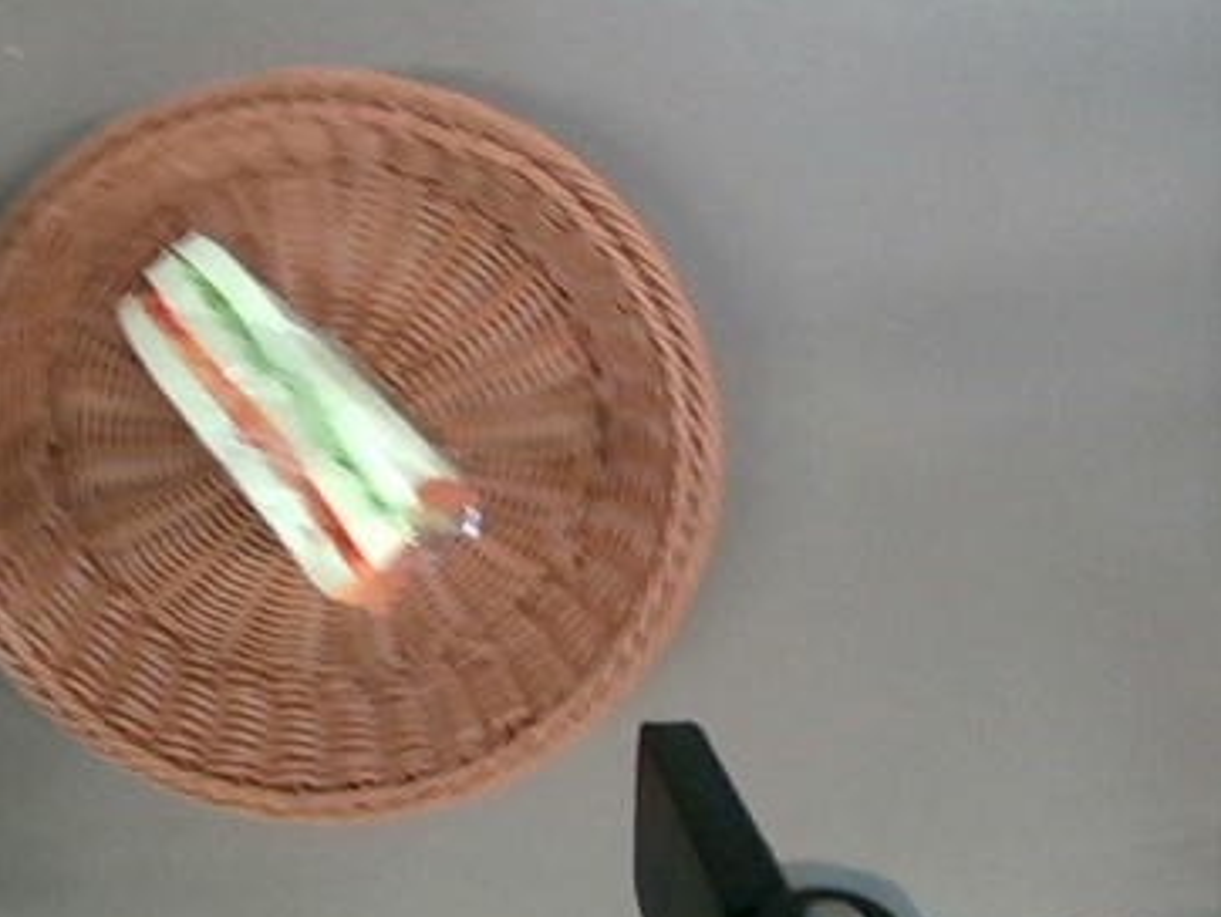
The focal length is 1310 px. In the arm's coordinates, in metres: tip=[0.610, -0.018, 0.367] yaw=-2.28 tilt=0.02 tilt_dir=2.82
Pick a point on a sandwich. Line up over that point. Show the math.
Sandwich: at (295, 409)
Spot straight below the gripper: (392, 271)
Gap right in the image ≈ -0.032 m
Gap up in the image ≈ -0.034 m
Image right, in the arm's axes = (cos(yaw), sin(yaw)) = (cos(-2.28), sin(-2.28)) = (-0.651, -0.759)
Image up, in the arm's axes = (-sin(yaw), cos(yaw)) = (0.759, -0.651)
Move = gap right · image right + gap up · image up = -0.032 · (-0.651, -0.759) + (-0.034) · (0.759, -0.651) = (-0.005, 0.046) m
New position = tip + move = (0.610, -0.018) + (-0.005, 0.046) = (0.605, 0.028) m
Length of the move = √((-0.005)² + 0.046²) = 0.046 m
Lined up before the move (within 0.02 m)? 0.046 ≥ 0.02, so no
